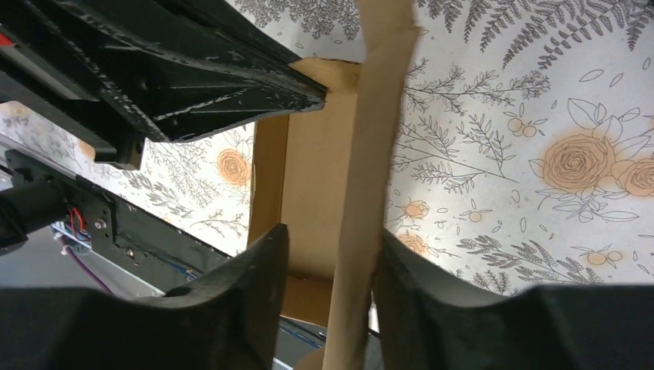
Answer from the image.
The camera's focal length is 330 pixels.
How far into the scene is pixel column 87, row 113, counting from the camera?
13.3 centimeters

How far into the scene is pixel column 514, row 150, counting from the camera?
23.8 centimeters

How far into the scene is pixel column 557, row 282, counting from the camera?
26.3 centimeters

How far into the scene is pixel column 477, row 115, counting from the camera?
23.9 centimeters

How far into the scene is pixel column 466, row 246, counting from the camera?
28.0 centimeters

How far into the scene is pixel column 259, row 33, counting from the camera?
14.2 centimeters

